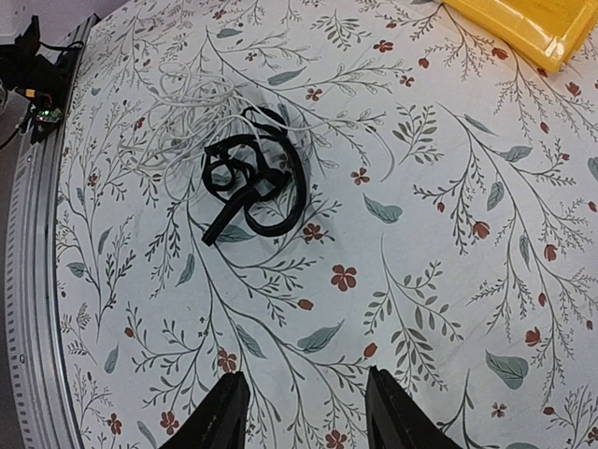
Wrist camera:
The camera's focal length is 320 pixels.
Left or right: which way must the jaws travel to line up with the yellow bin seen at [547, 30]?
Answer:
right
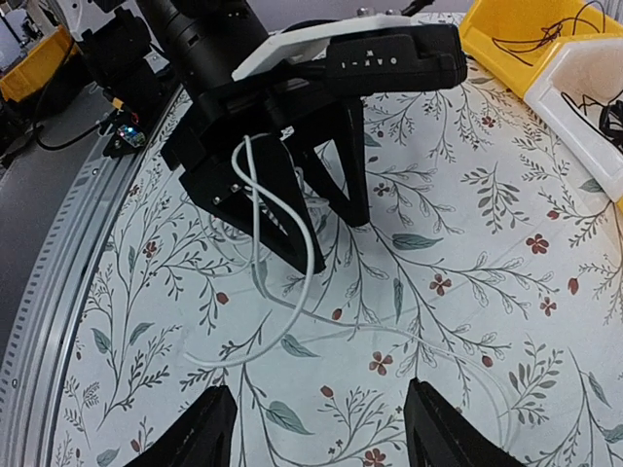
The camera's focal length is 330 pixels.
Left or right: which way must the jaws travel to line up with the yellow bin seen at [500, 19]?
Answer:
right
